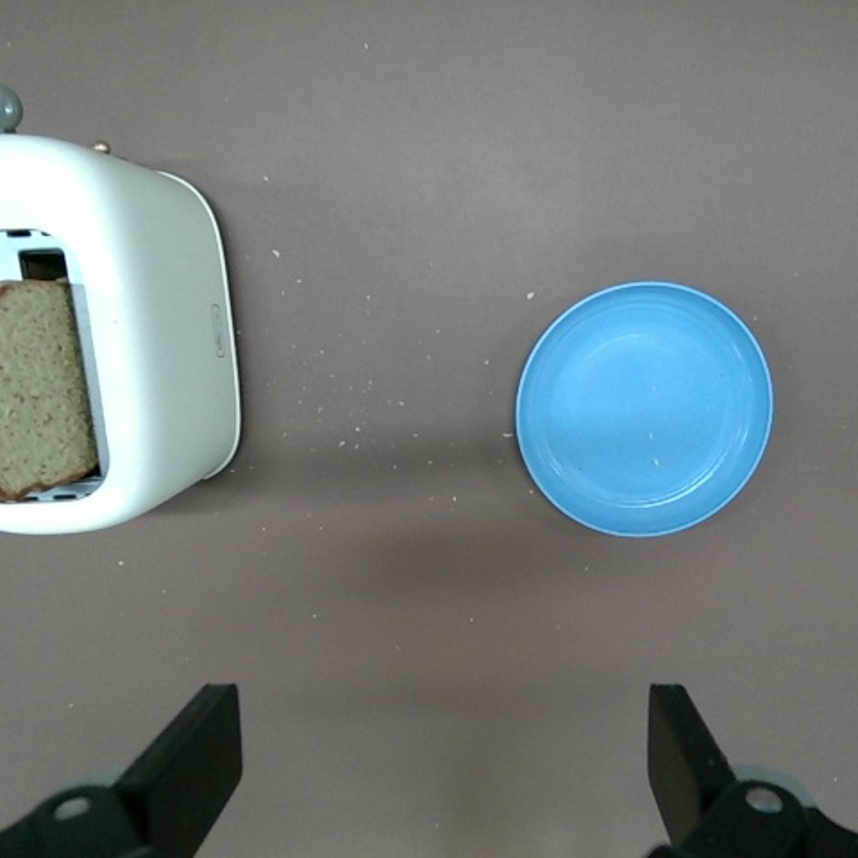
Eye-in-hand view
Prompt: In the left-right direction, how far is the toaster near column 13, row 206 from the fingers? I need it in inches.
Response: Left: 9.5 inches

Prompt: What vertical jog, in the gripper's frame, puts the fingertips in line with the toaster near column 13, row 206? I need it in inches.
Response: Up: 6.5 inches

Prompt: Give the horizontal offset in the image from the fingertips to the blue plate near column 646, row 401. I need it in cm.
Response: Right: 13.2 centimetres

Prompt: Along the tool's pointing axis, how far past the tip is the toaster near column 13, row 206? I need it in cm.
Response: 21.4 centimetres

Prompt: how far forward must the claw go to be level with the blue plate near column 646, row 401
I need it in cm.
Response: 38.9 centimetres

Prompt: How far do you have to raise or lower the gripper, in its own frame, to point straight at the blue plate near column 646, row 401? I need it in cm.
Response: Up: 5.7 centimetres

